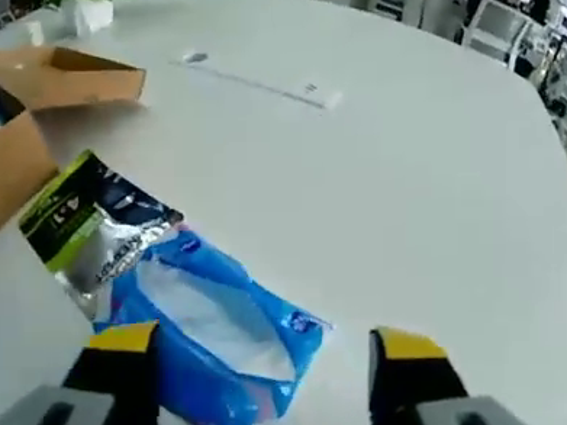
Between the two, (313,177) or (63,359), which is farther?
(313,177)

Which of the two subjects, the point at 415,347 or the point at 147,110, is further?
the point at 147,110

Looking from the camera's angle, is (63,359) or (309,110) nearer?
(63,359)

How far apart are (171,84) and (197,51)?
0.130 metres

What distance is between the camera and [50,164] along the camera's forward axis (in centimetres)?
25.9

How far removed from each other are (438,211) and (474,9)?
2.346 metres

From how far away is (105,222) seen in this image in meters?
0.241

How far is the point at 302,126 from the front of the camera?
0.350 m

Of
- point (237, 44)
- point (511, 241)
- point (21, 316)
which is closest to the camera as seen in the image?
point (21, 316)

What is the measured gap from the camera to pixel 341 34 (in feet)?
1.922

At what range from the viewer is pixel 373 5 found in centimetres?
240.1

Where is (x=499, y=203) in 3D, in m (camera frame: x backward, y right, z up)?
(-0.297, 0.256, 0.004)

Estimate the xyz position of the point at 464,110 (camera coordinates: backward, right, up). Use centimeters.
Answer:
(-42.3, 30.4, 16.0)

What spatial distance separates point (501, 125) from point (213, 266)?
51.3cm

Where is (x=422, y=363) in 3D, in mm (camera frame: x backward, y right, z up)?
(-82, 44, -48)

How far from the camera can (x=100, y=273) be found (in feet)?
0.700

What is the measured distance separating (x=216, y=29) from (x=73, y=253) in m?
0.551

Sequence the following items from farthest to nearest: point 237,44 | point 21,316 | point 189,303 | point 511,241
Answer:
point 237,44, point 511,241, point 21,316, point 189,303

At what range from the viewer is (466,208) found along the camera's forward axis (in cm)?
28.9

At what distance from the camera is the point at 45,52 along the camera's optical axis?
37.8 cm

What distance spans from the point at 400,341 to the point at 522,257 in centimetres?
26.6

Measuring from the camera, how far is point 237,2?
2.407 feet

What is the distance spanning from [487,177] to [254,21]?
1.931 feet
